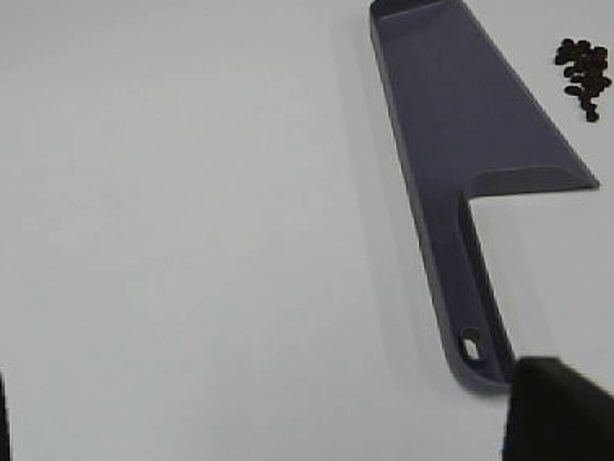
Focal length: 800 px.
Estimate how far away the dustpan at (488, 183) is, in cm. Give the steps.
Physical size ≈ 10.9 cm
Opposite edges: (410, 202), (581, 162)
Size in pixels = √((581 − 410)² + (202 − 162)²) = 176 px
Distance from the camera = focal length × physical size / size in pixels = 800 × 10.9 / 176 = 49.5 cm
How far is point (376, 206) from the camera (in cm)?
47.8
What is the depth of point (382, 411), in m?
0.39
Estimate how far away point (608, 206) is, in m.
0.47
